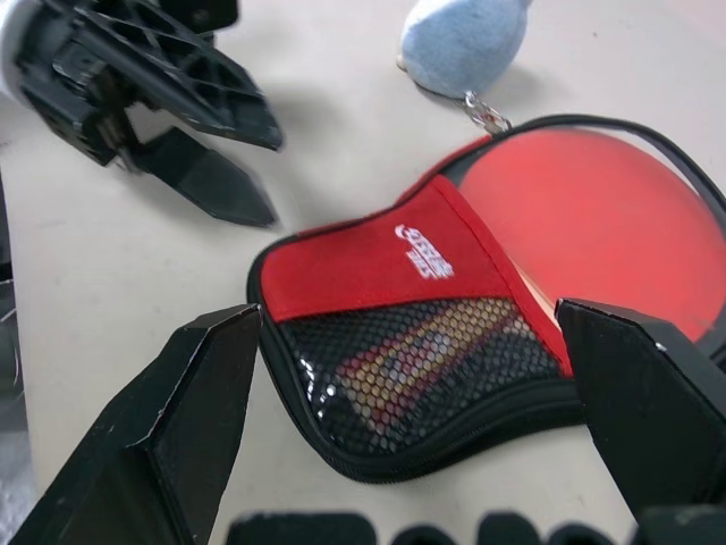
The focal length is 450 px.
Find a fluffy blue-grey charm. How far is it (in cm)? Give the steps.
Position in the image: (459, 44)
Opposite edges: (402, 49), (517, 49)
Apparent size = 517 - 402 = 115 px
True size ~ 6.8 cm
Depth = focal length * true size / apparent size = 450 * 6.8 / 115 = 26.6 cm
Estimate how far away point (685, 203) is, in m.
0.274
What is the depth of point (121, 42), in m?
0.147
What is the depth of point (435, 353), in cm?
19.1
